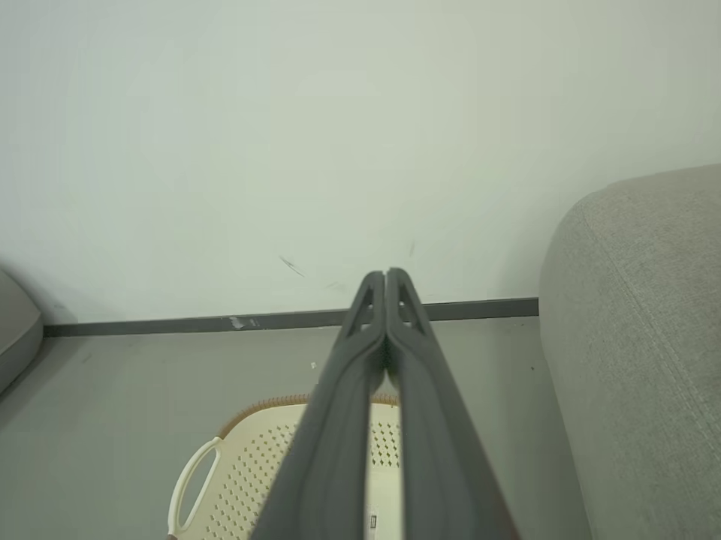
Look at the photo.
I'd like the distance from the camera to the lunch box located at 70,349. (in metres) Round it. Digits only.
Not found.

